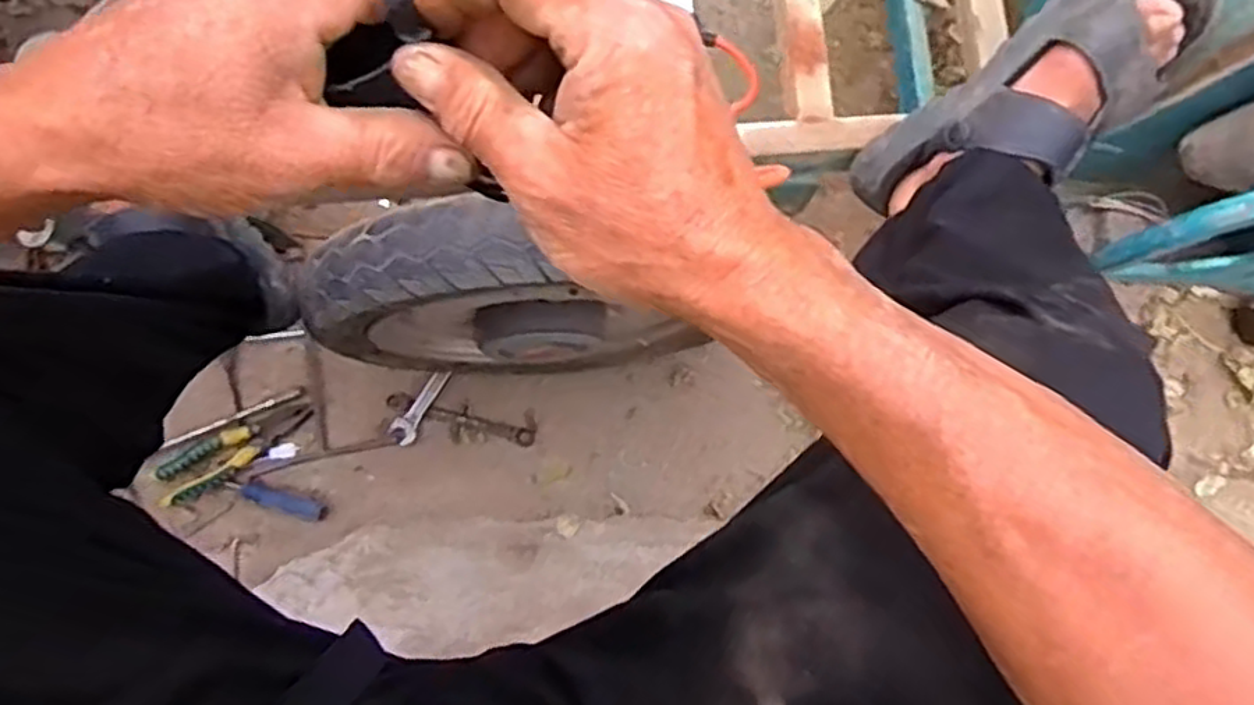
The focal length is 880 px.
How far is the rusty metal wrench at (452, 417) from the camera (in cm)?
106.8
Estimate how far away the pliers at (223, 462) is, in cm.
103.1
